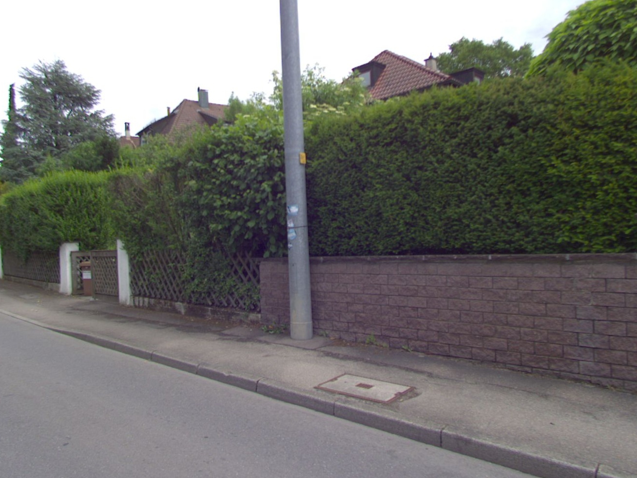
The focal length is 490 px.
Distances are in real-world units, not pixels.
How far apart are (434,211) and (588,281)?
1.75 m

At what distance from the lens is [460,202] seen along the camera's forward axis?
5644 mm

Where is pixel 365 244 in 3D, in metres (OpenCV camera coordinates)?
(0.60, 0.07, 6.39)

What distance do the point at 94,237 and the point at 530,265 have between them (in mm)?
12048

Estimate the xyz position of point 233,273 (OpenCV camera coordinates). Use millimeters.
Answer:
(-1418, 562, 7934)

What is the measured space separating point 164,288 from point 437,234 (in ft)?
20.0

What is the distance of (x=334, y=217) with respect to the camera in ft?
22.3

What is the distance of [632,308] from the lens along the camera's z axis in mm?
4620

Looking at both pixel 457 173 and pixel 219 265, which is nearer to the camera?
pixel 457 173

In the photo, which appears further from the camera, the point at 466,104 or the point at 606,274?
the point at 466,104

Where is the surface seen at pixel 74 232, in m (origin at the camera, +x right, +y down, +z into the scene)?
(-6.93, -0.16, 13.29)

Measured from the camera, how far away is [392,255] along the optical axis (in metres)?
6.12

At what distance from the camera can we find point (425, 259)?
5829 millimetres

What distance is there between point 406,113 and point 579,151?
1.94 meters

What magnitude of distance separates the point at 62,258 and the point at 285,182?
9.18 metres

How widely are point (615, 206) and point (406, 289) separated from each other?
7.45ft

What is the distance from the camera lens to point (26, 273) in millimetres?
15713

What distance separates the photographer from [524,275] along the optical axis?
516 cm

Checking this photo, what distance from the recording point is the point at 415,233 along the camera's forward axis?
20.1ft

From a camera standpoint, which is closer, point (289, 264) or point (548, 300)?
point (548, 300)

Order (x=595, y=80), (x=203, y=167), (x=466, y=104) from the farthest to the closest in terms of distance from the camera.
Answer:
(x=203, y=167) → (x=466, y=104) → (x=595, y=80)

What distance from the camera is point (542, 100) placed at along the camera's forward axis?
516 cm

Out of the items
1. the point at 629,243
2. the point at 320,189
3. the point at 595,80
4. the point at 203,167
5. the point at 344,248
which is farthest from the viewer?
the point at 203,167
